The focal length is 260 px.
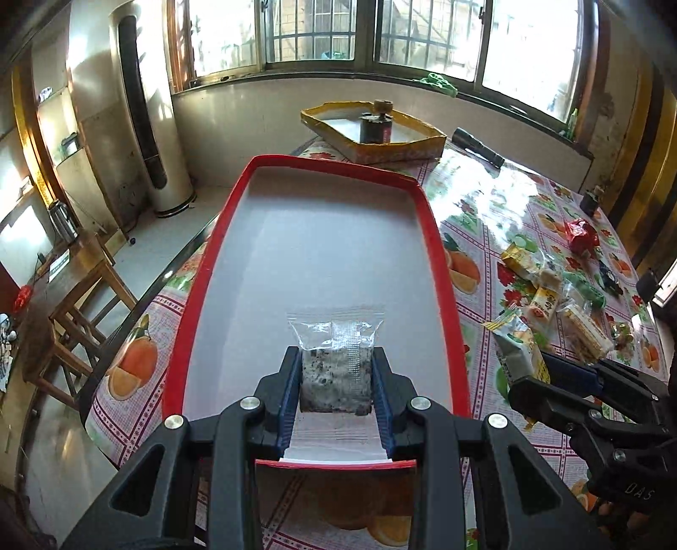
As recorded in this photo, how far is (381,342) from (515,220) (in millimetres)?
370

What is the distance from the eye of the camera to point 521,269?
0.924 ft

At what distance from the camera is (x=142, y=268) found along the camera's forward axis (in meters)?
1.32

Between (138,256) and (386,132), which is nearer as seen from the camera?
(386,132)

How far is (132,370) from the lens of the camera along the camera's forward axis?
0.520 feet

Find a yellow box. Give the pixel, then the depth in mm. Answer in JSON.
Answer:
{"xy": [412, 152], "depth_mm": 376}

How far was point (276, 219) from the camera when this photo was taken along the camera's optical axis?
25.4cm

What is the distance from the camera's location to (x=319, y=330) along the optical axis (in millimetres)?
125

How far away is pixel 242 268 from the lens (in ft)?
0.72

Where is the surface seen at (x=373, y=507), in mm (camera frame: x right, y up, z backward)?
(27, -159, -135)

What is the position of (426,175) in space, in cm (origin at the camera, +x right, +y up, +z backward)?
(14.4, 17.6, -37.0)

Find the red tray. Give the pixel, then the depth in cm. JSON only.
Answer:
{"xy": [436, 237], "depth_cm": 24.6}

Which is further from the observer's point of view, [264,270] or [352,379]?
[264,270]

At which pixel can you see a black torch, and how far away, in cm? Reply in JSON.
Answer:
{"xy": [478, 148], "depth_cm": 53.6}

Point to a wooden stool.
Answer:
(72, 296)

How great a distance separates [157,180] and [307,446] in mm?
1961

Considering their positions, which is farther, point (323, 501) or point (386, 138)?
point (386, 138)

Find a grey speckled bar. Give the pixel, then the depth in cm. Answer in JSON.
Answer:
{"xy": [337, 372], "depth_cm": 10.8}

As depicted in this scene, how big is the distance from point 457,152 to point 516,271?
1.155ft

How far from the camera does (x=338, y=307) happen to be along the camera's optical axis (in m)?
0.21

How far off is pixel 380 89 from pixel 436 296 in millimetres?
1285

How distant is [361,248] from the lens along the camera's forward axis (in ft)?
0.82
